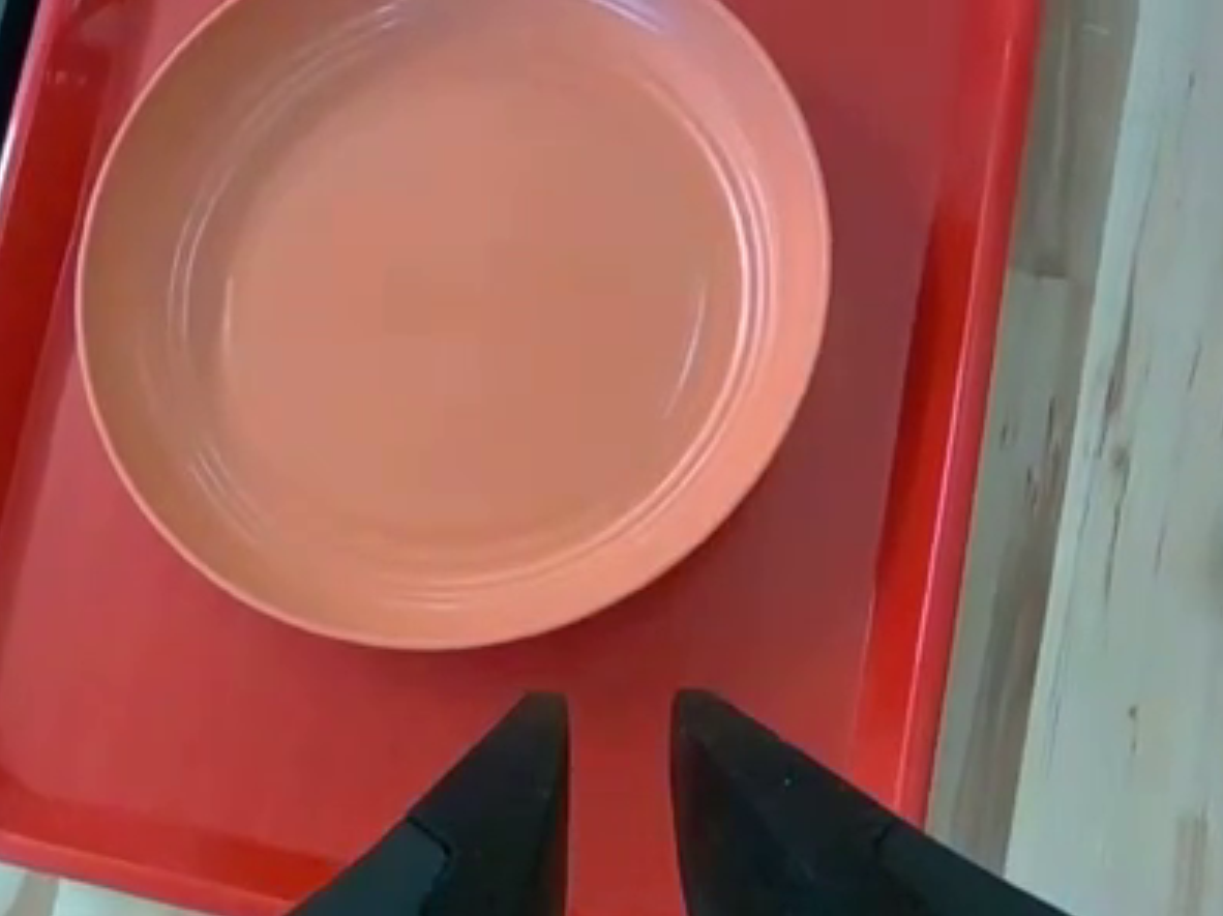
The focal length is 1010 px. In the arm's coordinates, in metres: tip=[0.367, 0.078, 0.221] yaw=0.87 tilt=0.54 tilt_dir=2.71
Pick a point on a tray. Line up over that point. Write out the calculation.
Tray: at (951, 464)
Spot straight below the gripper: (682, 740)
Gap right in the picture ≈ 0.086 m
Gap up in the picture ≈ 0.084 m
Picture right, in the arm's axes = (cos(yaw), sin(yaw)) = (cos(0.87), sin(0.87)) = (0.645, 0.764)
Picture up, in the arm's axes = (-sin(yaw), cos(yaw)) = (-0.764, 0.645)
Move = gap right × picture right + gap up × picture up = 0.086 × (0.645, 0.764) + 0.084 × (-0.764, 0.645) = (-0.009, 0.120) m
Target = tip + move = (0.367, 0.078) + (-0.009, 0.120) = (0.358, 0.198) m
Length of the move = √((-0.009)² + 0.120²) = 0.120 m
Already lined up (within 0.02 m)? 0.120 ≥ 0.02, so no
